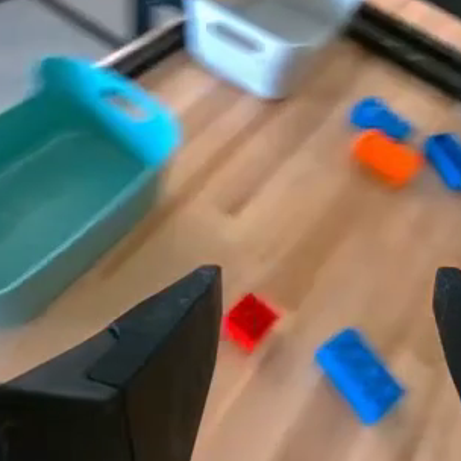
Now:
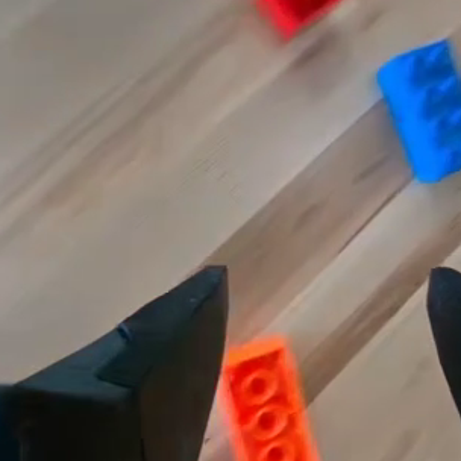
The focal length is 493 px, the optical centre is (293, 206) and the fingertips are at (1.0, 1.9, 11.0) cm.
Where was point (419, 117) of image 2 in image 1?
[351, 379]
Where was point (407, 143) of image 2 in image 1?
[350, 398]
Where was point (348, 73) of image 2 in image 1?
[294, 364]
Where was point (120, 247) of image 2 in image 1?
out of view
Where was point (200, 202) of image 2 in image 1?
out of view
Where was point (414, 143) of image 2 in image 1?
[354, 397]
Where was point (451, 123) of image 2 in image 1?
[372, 378]
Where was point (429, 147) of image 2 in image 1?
[364, 398]
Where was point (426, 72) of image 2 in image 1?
[345, 349]
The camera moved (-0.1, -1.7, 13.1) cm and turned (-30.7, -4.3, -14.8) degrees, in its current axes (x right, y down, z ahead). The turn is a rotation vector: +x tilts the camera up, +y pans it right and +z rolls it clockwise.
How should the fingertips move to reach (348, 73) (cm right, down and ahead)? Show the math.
Same point in image 1: (294, 364)
Lens distortion: small, but there's too little parallax to triangulate reliably
Estimated depth ~ 25.1 cm
Right of the camera = (x - centre x) * depth / focal length = (348 - 293) * 25.1 / 493 = 2.8 cm
Down from the camera = (y - centre y) * depth / focal length = (73 - 206) * 25.1 / 493 = -6.8 cm
Offset = (right, down, depth) - fingertips = (2.8, -6.8, 25.1) - (1.0, 1.9, 11.0) = (1.8, -8.7, 14.1) cm
Between the fingers? no
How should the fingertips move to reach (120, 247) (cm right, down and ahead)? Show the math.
Same point in image 1: out of view, so can't triangulate
Estimated depth ~ 22.0 cm
Right of the camera = (x - centre x) * depth / focal length = (120 - 293) * 22.0 / 493 = -7.7 cm
Down from the camera = (y - centre y) * depth / focal length = (247 - 206) * 22.0 / 493 = 1.8 cm
Offset = (right, down, depth) - fingertips = (-7.7, 1.8, 22.0) - (1.0, 1.9, 11.0) = (-8.7, -0.1, 11.0) cm
Between the fingers? no
